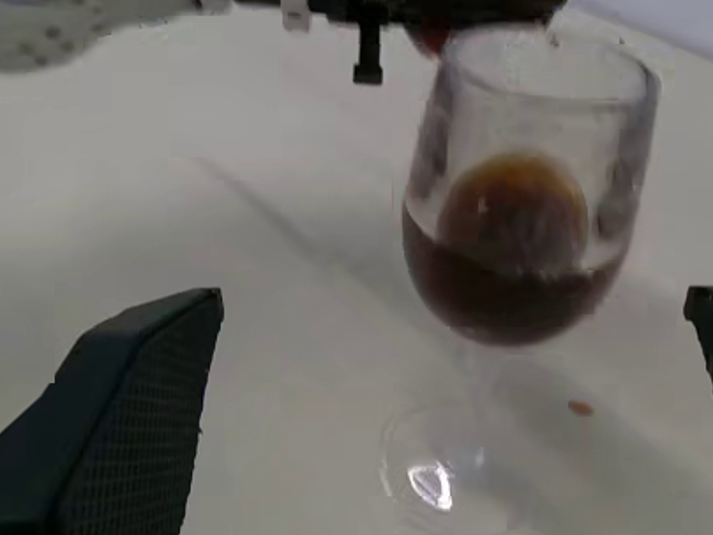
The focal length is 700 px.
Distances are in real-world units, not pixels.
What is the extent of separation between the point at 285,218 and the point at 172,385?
36.9 centimetres

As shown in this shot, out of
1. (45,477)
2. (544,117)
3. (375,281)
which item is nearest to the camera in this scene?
(45,477)

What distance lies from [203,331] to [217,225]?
0.35 m

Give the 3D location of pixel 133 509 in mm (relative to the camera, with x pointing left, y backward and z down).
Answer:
(22, -72, 24)

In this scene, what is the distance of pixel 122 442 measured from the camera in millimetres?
70

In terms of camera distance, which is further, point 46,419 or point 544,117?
point 544,117

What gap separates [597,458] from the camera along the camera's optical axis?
31.2 centimetres

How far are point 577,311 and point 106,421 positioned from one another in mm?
171

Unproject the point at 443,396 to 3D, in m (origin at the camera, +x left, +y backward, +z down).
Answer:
(-0.041, -0.336, 0.061)

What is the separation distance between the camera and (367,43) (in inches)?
11.68

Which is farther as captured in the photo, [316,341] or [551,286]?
[316,341]

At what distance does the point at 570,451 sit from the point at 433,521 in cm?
7.4

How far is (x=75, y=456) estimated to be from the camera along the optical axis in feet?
0.20

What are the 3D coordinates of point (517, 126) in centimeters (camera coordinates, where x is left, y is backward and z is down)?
(-4.3, -18.5, -3.8)

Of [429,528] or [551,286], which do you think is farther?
[429,528]

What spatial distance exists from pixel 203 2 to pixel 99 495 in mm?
277

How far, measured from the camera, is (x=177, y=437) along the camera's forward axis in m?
0.09

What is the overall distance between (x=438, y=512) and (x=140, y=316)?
231 mm

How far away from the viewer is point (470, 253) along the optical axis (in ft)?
0.66

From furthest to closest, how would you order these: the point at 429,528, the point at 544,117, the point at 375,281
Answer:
the point at 375,281 → the point at 429,528 → the point at 544,117

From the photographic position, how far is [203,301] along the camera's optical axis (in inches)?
3.79

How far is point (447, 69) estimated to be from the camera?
19.6 centimetres

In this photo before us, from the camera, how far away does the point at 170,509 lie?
84 millimetres
